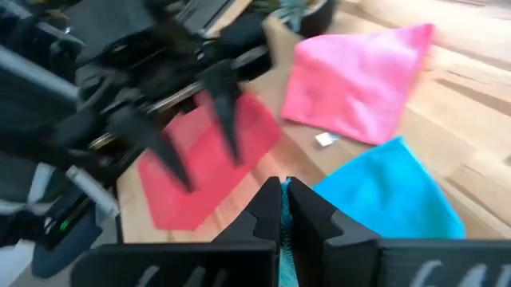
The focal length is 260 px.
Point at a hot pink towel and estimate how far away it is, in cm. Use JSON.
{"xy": [355, 71], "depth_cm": 36.2}
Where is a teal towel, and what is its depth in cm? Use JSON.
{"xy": [382, 188], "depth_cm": 25.9}
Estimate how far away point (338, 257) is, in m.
0.050
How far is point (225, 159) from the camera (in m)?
0.386
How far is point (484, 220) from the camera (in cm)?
24.2
